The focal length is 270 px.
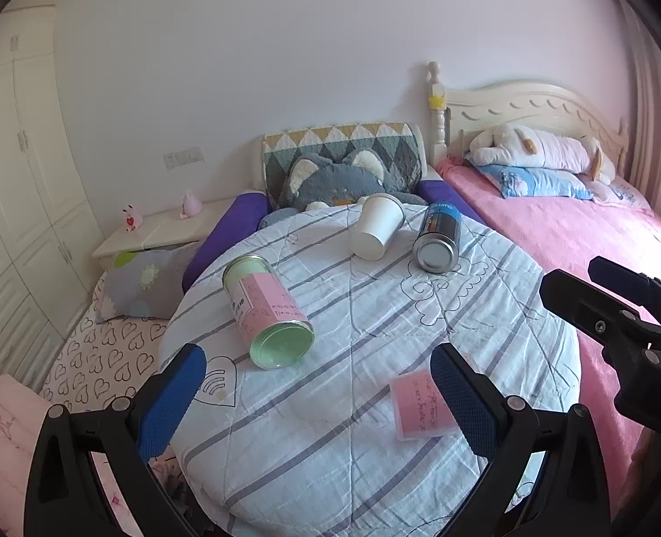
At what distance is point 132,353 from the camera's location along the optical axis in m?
0.810

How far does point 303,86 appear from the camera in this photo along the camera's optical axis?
1.052 metres

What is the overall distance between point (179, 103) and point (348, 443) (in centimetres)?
154.8

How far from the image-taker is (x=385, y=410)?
0.714 ft

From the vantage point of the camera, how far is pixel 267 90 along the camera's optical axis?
1.059 metres

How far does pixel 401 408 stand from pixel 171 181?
5.311ft

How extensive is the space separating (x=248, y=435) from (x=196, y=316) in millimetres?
190

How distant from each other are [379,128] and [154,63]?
1.247m

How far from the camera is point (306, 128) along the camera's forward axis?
3.743 ft

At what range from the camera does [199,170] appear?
50.94 inches

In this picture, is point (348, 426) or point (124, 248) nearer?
point (348, 426)

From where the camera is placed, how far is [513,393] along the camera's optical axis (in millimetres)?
199

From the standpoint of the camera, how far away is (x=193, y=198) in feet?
4.136

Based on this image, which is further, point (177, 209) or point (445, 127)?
point (177, 209)

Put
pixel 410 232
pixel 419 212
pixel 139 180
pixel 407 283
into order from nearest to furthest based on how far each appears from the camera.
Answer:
pixel 407 283 → pixel 410 232 → pixel 419 212 → pixel 139 180

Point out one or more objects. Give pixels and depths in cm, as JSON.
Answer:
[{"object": "round cloth-covered table", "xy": [366, 475], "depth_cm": 16.9}, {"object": "pink label", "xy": [420, 406], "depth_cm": 17.1}, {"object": "cat plush", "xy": [339, 183], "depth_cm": 98.0}, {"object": "blue can", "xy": [437, 243], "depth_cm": 33.3}, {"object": "white paper cup", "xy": [378, 233], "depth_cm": 37.5}]

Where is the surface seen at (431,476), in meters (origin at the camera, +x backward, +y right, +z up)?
(-0.158, 0.083, -0.165)

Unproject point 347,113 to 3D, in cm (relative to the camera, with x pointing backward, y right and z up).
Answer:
(-112.9, 8.9, 73.0)
